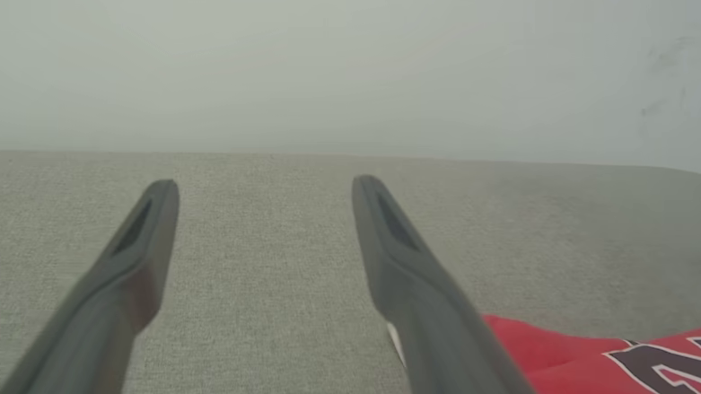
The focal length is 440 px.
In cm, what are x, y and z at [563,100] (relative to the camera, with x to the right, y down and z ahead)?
(34.7, -16.0, 76.3)

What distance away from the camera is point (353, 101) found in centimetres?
66.5

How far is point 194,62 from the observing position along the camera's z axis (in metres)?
0.569

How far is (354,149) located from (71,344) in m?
0.662

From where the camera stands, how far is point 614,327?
33.5cm

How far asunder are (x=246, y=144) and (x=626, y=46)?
0.622 metres

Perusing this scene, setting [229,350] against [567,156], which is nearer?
[229,350]

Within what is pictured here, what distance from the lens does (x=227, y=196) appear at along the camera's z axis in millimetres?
391

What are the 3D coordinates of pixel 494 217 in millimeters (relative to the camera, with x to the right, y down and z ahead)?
(130, 18, 430)

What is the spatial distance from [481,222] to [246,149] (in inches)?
14.92

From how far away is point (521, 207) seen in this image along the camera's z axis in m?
0.455

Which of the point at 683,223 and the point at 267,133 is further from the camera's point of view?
the point at 267,133

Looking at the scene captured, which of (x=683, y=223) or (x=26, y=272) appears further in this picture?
(x=683, y=223)

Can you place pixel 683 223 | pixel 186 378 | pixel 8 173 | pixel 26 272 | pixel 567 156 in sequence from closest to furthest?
1. pixel 186 378
2. pixel 26 272
3. pixel 8 173
4. pixel 683 223
5. pixel 567 156

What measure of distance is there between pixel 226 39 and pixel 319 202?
0.305 metres

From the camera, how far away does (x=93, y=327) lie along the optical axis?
2.47 inches

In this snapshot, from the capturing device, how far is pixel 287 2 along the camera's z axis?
1.833ft

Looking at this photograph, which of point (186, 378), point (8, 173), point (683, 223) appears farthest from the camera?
point (683, 223)

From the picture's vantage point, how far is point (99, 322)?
2.50 inches

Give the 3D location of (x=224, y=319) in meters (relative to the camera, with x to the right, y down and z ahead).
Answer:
(-0.079, 0.077, 0.275)

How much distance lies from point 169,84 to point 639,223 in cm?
57.3

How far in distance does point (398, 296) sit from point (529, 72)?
724 mm

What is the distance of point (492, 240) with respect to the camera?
1.297 ft
